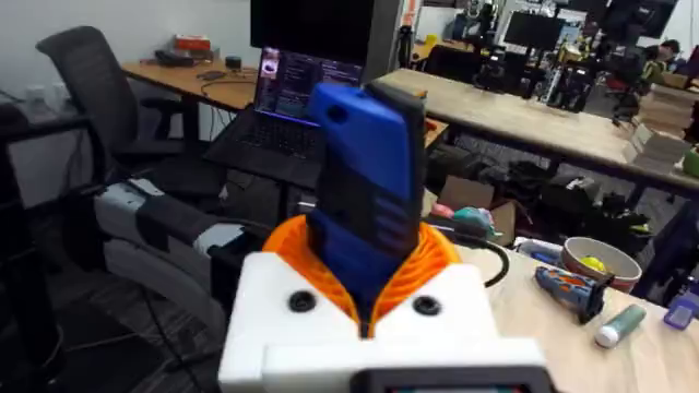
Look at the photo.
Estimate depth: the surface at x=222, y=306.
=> Roughly 0.404 m from the viewpoint.
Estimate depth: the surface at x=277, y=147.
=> Roughly 1.084 m from the viewpoint.
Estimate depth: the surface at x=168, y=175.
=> Roughly 1.622 m from the viewpoint.
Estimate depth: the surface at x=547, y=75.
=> Roughly 4.504 m from the viewpoint.
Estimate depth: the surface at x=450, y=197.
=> Roughly 1.161 m from the viewpoint.
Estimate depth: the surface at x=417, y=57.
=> Roughly 3.921 m from the viewpoint.
